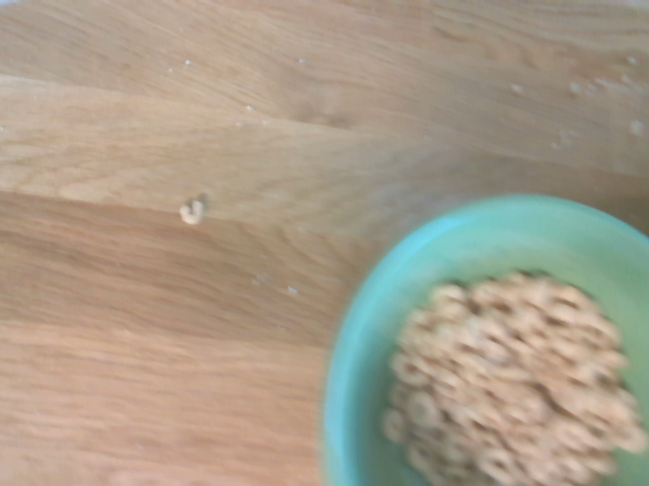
Q1. the depth at the spot at [219, 302]? Report lengths in m. Answer in JSON.
A1. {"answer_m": 0.253}

Q2. Estimate how far from the lens the spot at [47, 45] is. Report lengths in m. Answer in JSON.
A2. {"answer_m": 0.266}

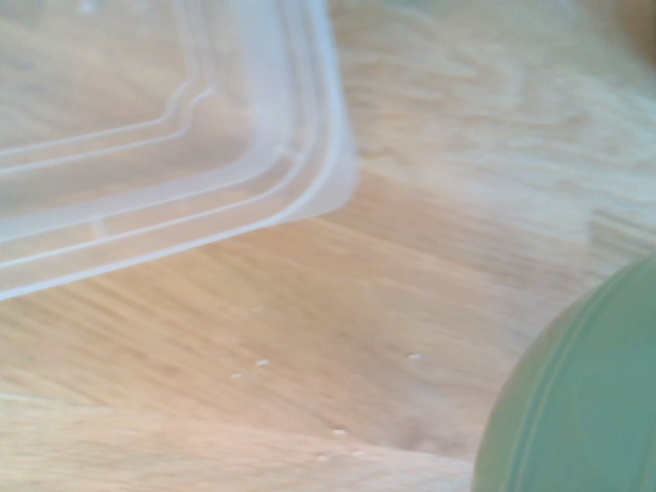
Q3. the depth at the spot at [190, 377]? Report lengths in m. Answer in JSON.
A3. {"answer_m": 0.180}

Q4. Estimate how far from the lens the spot at [280, 81] is. Report lengths in m. Answer in JSON.
A4. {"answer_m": 0.196}

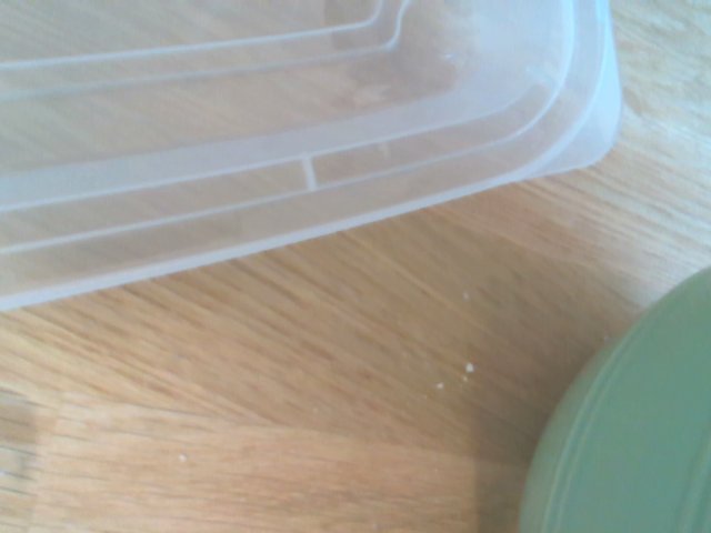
Q5. the depth at the spot at [298, 224]? Report lengths in m. Answer in JSON.
A5. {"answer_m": 0.134}

Q6. Estimate how far from the lens the spot at [504, 19] is. Report lengths in m. Answer in JSON.
A6. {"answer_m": 0.148}

